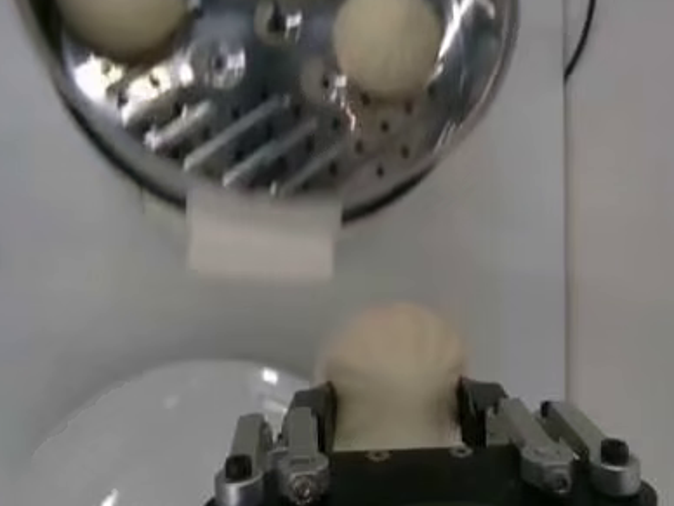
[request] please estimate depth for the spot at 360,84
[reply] 15.5 inches.
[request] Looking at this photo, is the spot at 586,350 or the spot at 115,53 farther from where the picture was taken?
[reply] The spot at 586,350.
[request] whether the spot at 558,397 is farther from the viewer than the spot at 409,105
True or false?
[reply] True.
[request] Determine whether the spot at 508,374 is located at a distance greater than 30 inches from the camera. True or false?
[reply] False.
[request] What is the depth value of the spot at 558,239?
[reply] 23.7 inches.
